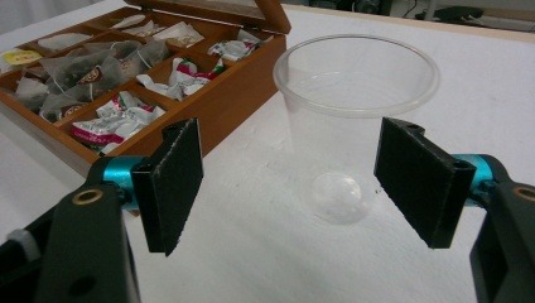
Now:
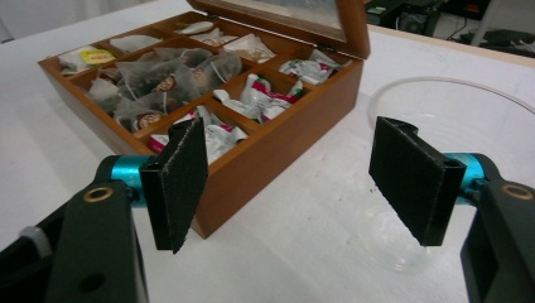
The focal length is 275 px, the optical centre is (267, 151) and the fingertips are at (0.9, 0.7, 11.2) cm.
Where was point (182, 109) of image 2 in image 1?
[104, 96]
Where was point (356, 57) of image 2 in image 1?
[277, 32]
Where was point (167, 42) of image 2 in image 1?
[97, 37]
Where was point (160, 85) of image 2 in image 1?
[85, 77]
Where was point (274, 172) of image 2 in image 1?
[204, 147]
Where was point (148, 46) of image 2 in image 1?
[77, 42]
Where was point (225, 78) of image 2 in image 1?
[151, 65]
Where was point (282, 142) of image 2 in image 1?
[204, 116]
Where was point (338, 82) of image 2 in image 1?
[259, 56]
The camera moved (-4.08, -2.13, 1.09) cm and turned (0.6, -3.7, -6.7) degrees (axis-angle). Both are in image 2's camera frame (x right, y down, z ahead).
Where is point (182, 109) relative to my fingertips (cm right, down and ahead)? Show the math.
Match in image 1: (104, 96)
Lens distortion: small
With the camera's turn undone = (104, 96) rotated by (-0.6, 3.7, 6.7) degrees = (134, 84)
Parallax in x = 134 - 182 = -48 px
Pixels from centre = 134 - 267 = -133 px
Depth = (focal length × move right - pixels from centre × move ahead) / parallax = (275 × (-4.08) - (-133) × 1.09) / (-48) = (-1122 - (-144.97)) / (-48) = -977.03 / (-48) = 20.4 cm
Right of the camera = (x - centre x) × depth / focal length = (182 - 267) × 20.4 / 275 = -6.3 cm
Down from the camera = (y - centre y) × depth / focal length = (109 - 151) × 20.4 / 275 = -3.1 cm
From the fingertips = (right, down, depth) - fingertips = (-6.3, -3.1, 20.4) - (0.9, 0.7, 11.2) = (-7.2, -3.8, 9.2) cm
Would closing now pinch that exact spot? no
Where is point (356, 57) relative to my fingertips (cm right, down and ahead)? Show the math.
Match in image 1: (277, 32)
Lens distortion: small
With the camera's turn undone = (277, 32) rotated by (-0.6, 3.7, 6.7) degrees = (308, 38)
Parallax in x = 308 - 356 = -48 px
Pixels from centre = 308 - 267 = 41 px
Depth = (focal length × move right - pixels from centre × move ahead) / parallax = (275 × (-4.08) - 41 × 1.09) / (-48) = (-1122 - 44.69) / (-48) = -1166.69 / (-48) = 24.3 cm
Right of the camera = (x - centre x) × depth / focal length = (356 - 267) × 24.3 / 275 = 7.9 cm
Down from the camera = (y - centre y) × depth / focal length = (57 - 151) × 24.3 / 275 = -8.3 cm
From the fingertips = (right, down, depth) - fingertips = (7.9, -8.3, 24.3) - (0.9, 0.7, 11.2) = (7.0, -9.0, 13.1) cm
Would closing now pinch that exact spot? no
